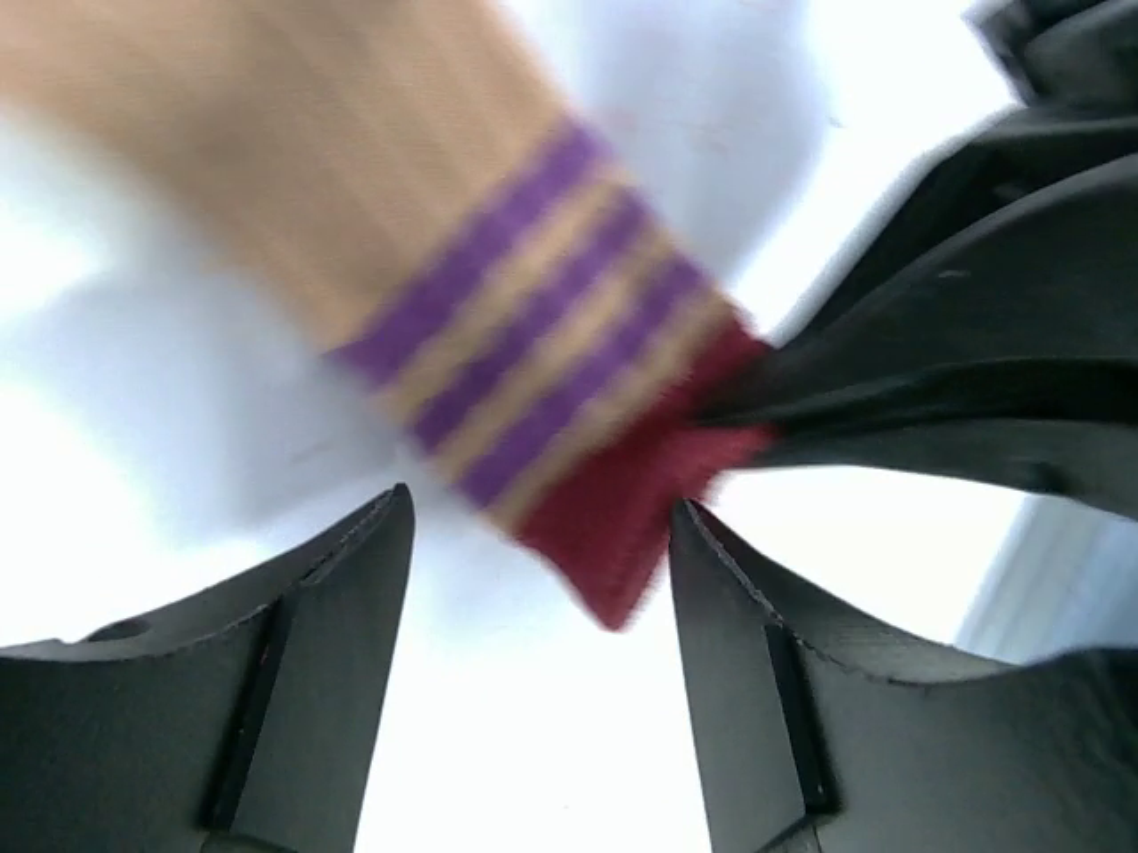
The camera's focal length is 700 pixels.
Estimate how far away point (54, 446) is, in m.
0.131
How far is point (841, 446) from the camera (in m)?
0.129
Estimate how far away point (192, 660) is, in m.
0.065
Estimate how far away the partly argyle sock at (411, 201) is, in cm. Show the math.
Actual size ≈ 7.5 cm
Endpoints: (304, 324), (533, 64)
Size in the image = √((533 − 304)² + (324 − 64)²) = 346 px
Distance from the camera = focal length × actual size / size in the image = 700 × 7.5 / 346 = 15.2 cm
